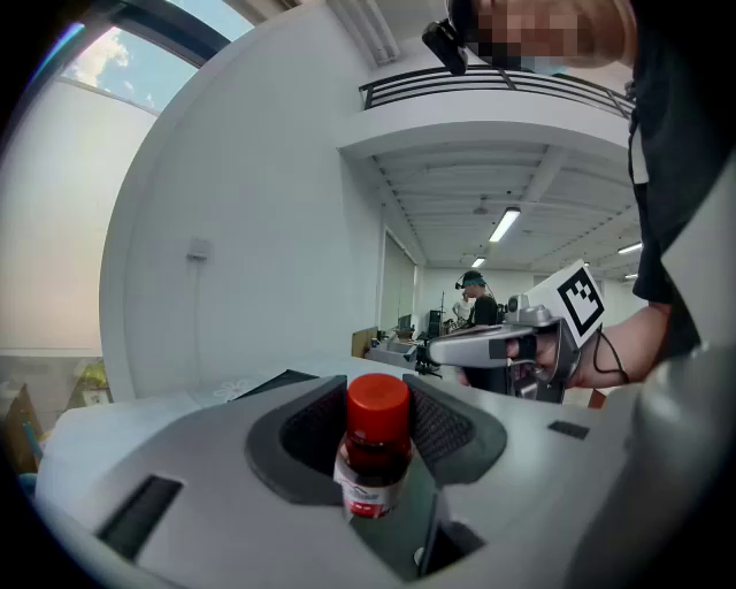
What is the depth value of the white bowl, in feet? Not found
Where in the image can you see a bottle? (375, 442)
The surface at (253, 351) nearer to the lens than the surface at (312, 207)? Yes
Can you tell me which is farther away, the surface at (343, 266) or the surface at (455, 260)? The surface at (455, 260)
